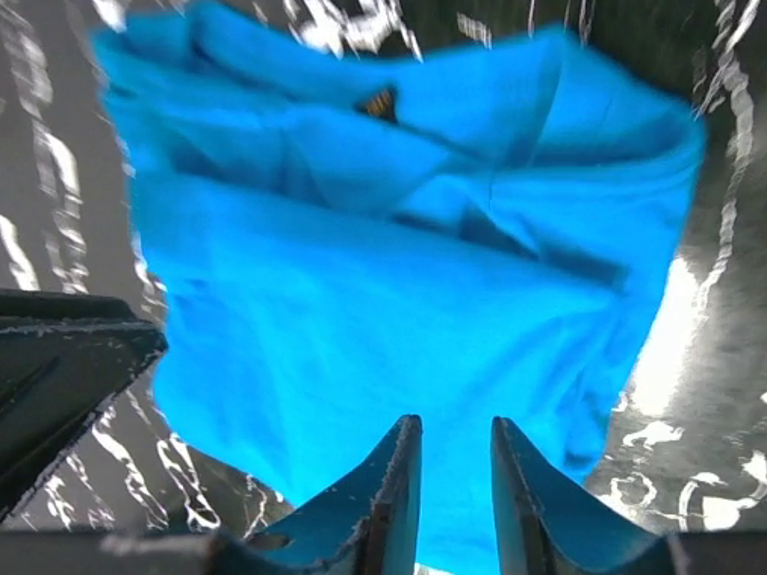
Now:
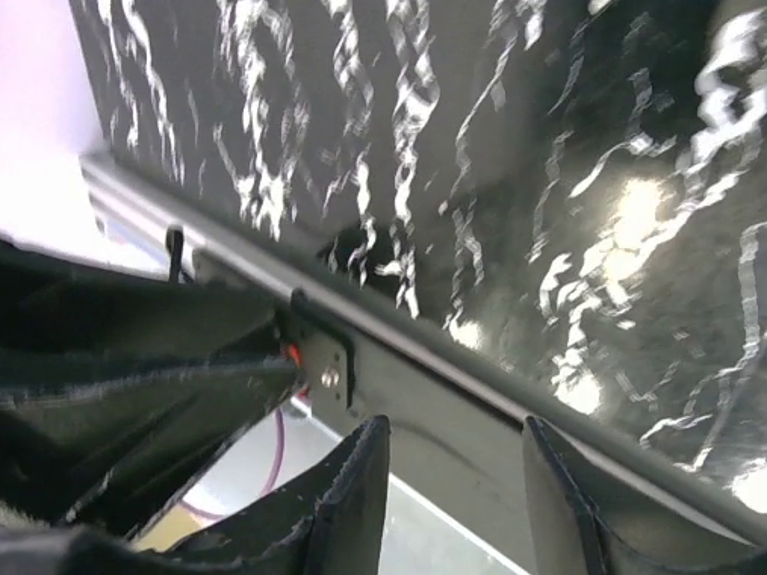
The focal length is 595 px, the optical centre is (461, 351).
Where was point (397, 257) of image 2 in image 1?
out of view
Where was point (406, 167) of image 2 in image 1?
hidden
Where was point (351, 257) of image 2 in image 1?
out of view
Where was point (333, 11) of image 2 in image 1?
[117, 458]
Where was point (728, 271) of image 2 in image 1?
out of view
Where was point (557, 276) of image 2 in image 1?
out of view
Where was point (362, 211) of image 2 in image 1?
out of view
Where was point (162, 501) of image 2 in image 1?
moved
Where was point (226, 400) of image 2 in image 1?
moved
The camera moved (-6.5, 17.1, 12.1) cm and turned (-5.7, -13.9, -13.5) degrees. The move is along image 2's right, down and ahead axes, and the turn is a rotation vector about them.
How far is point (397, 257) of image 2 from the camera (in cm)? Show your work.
Match in image 1: out of view, so can't triangulate
Estimated depth ~ 37.7 cm
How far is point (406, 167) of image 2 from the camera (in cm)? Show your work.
Match in image 1: hidden, so can't triangulate
Estimated depth ~ 33.8 cm
